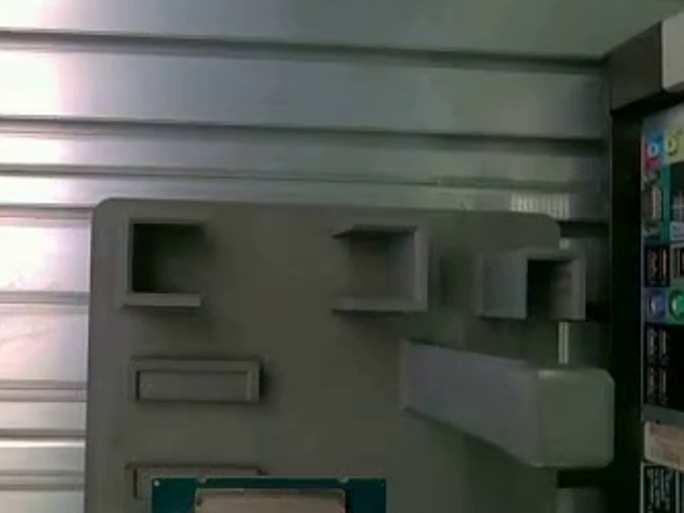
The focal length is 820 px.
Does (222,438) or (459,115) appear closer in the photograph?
(222,438)

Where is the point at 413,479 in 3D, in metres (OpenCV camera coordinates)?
(0.032, 0.102, 0.381)

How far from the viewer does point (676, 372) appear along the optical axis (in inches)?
14.72

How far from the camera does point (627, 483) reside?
398 mm

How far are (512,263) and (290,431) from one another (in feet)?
0.399

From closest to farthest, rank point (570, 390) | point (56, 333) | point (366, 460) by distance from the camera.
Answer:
point (570, 390)
point (56, 333)
point (366, 460)

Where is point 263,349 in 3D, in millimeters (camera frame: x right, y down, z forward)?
(-35, 42, 367)

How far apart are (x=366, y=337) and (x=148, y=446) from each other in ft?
0.360

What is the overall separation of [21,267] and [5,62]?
9.4cm

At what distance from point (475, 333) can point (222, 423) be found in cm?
12.4

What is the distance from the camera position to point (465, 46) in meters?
0.403

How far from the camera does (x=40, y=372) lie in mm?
350

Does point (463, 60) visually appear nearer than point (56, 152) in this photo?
No

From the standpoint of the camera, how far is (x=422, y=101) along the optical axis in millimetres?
397

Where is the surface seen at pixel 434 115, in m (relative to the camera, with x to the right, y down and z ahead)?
(0.043, -0.067, 0.398)

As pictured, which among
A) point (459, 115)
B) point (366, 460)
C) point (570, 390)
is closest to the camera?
point (570, 390)

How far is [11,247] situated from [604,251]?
11.05 inches

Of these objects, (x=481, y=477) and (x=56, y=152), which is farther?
(x=481, y=477)

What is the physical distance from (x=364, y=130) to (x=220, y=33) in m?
0.081

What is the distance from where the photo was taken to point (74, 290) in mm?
355

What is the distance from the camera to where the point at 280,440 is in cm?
36.7

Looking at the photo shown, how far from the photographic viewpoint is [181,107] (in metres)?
0.370

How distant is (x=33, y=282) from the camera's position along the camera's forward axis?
0.351m
